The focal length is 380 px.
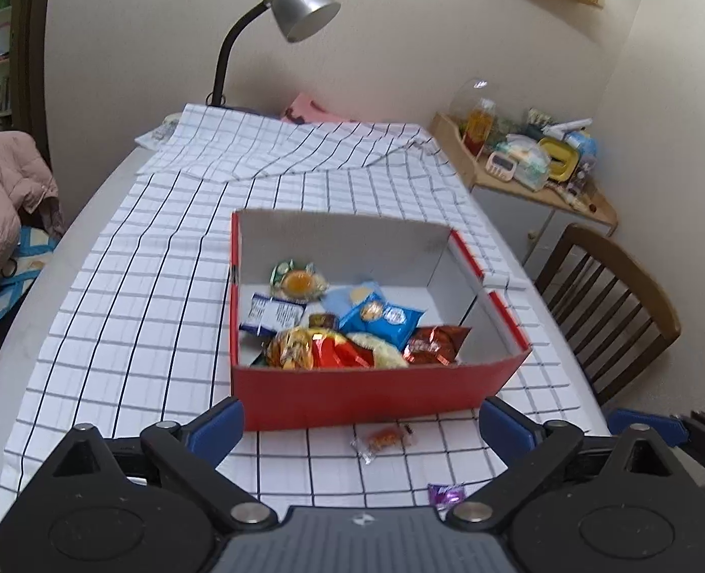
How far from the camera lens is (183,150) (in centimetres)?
70.6

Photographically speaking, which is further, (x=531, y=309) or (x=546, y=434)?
(x=531, y=309)

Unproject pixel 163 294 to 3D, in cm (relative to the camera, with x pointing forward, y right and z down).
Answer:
(42.6, -23.3, 0.7)

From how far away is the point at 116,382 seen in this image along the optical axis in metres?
0.324

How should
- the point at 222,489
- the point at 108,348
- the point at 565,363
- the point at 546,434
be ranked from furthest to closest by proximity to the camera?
the point at 565,363 > the point at 108,348 > the point at 546,434 > the point at 222,489

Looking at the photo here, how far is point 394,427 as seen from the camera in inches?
14.37

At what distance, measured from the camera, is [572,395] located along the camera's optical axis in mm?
452

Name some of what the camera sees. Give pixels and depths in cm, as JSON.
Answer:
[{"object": "tablecloth", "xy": [138, 302], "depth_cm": 40.7}, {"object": "small orange wrapped candy", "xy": [384, 438], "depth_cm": 34.3}, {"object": "purple wrapped candy", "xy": [447, 494], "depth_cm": 31.6}, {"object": "red box", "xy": [366, 398], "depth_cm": 31.9}, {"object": "wooden chair", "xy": [605, 297], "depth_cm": 92.1}, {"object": "grey desk lamp", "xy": [295, 8], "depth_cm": 61.2}]

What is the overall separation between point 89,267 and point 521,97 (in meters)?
1.254

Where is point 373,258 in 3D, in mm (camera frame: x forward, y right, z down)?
(493, 27, -36)

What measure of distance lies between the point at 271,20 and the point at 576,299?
118.4cm

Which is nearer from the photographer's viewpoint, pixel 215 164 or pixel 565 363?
pixel 565 363

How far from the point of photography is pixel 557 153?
1023 mm

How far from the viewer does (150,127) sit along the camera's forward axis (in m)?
0.966

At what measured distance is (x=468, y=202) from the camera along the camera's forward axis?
32.39 inches

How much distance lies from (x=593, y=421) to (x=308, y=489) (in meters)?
0.394

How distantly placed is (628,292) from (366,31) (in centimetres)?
103.4

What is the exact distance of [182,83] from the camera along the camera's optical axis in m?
0.902
